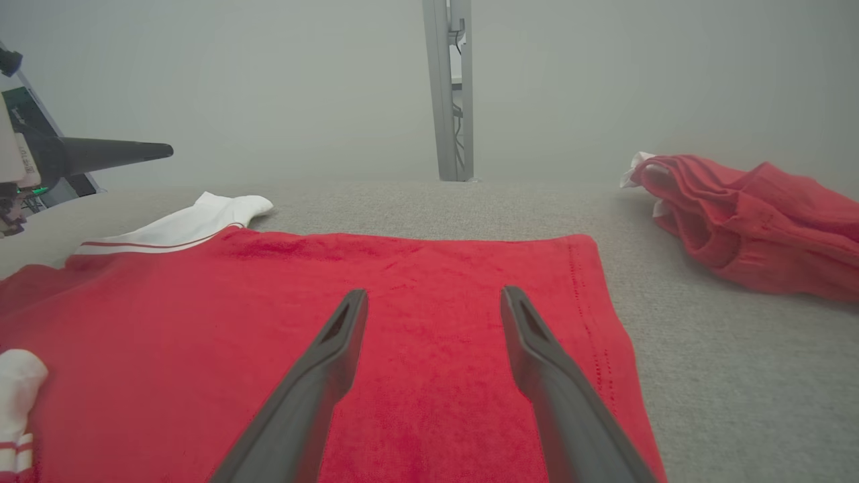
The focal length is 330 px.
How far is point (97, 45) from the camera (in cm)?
60.4
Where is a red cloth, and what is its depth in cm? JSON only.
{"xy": [762, 223], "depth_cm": 15.9}
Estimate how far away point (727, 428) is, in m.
0.13
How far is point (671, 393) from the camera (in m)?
0.14
